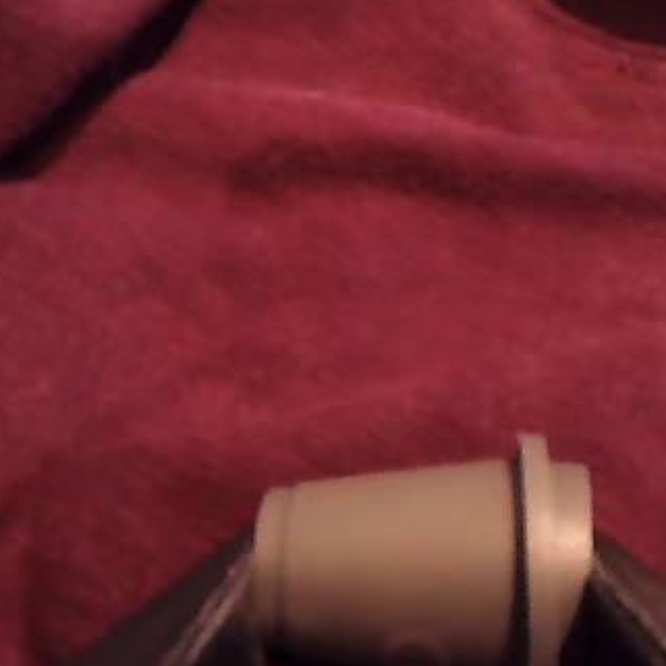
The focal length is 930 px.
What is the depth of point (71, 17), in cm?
15.8
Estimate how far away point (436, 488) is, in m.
0.12
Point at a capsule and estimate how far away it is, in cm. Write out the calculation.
Position in the image: (420, 567)
Edges: (258, 514), (585, 580)
Size in the image = √((585 - 258)² + (580 - 514)²) = 334 px
Real size ≈ 4.2 cm
Distance from the camera = focal length × real size / size in the image = 930 × 4.2 / 334 = 11.7 cm
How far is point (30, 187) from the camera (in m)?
0.16
